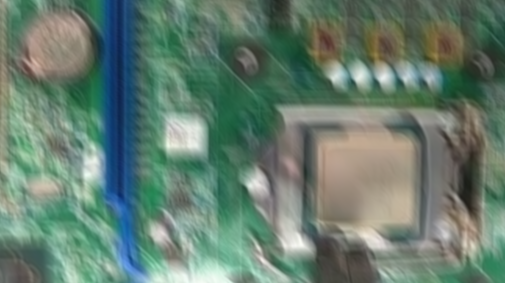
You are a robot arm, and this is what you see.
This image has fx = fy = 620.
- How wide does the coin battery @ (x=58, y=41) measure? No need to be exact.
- 23 millimeters
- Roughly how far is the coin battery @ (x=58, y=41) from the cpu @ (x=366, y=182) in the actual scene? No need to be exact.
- 103 millimeters
